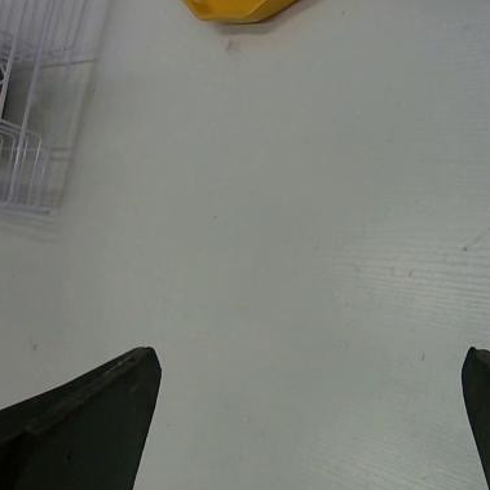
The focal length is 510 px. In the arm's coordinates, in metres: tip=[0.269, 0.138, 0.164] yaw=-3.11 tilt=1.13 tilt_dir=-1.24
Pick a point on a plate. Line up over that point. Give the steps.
Plate: pixel (232, 0)
Spot straight below the gripper: (467, 368)
Offset right in the image ≈ -0.170 m
Offset up in the image ≈ 0.307 m
Image right, in the arm's axes = (cos(yaw), sin(yaw)) = (cos(-3.11), sin(-3.11)) = (-1.000, -0.032)
Image up, in the arm's axes = (-sin(yaw), cos(yaw)) = (0.032, -1.000)
Move = offset right × image right + offset up × image up = -0.170 × (-1.000, -0.032) + 0.307 × (0.032, -1.000) = (0.180, -0.302) m
Goal = tip + move = (0.269, 0.138) + (0.180, -0.302) = (0.449, -0.164) m
Length of the move = √(0.180² + (-0.302)²) = 0.352 m
Lined up to begin with (within 0.02 m)? 0.352 ≥ 0.02, so no
